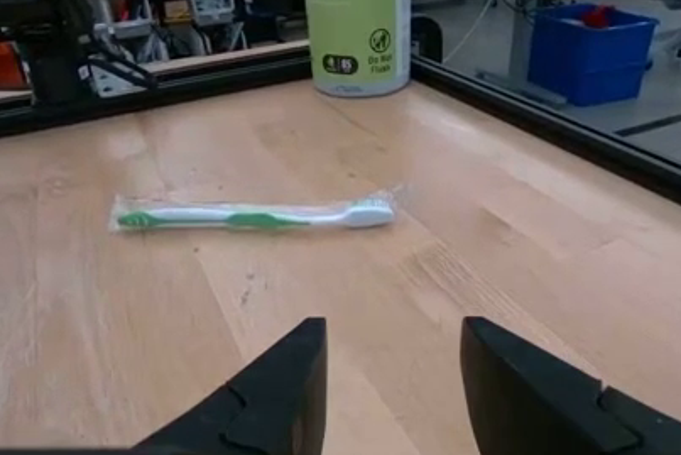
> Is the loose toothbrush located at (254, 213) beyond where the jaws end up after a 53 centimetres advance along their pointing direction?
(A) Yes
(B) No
B
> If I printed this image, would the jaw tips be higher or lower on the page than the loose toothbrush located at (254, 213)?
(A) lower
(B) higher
A
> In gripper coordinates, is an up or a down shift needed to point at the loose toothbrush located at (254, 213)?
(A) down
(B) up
A
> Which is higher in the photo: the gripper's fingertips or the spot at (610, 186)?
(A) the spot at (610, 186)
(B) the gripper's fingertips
A
